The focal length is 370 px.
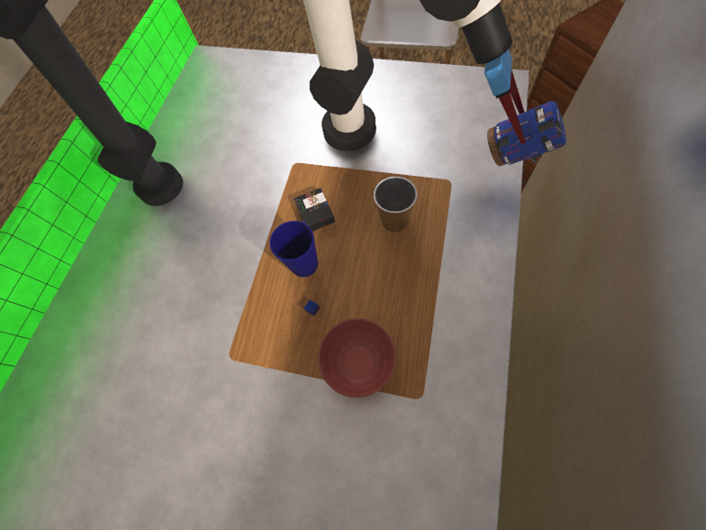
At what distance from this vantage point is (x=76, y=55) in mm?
587

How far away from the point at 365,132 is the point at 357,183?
125mm

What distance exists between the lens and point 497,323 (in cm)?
69.5

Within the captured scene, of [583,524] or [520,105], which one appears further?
[520,105]

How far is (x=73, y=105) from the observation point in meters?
0.634

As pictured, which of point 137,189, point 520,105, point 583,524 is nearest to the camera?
point 583,524

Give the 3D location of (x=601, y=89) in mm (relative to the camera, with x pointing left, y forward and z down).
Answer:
(-548, 820, -386)

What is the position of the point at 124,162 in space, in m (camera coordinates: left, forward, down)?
(0.455, 0.747, -0.203)

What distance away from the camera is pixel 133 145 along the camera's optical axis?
0.756 m

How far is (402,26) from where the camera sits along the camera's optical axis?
1.729 meters

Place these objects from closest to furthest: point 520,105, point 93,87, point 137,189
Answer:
point 93,87
point 520,105
point 137,189

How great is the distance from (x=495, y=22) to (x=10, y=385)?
1.098 metres

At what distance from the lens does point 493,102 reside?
91.4 centimetres

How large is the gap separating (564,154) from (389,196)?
0.553 metres

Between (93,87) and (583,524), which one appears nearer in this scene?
(583,524)

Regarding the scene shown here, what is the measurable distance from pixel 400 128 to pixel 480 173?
0.226m

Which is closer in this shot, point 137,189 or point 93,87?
point 93,87

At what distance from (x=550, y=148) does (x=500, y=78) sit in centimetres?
17.4

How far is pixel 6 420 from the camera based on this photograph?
2.337ft

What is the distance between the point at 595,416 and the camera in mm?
605

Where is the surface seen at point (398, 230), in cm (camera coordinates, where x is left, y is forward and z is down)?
(-9.6, 78.6, -7.2)

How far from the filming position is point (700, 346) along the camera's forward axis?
0.414 m

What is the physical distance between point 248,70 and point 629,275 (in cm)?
102.6
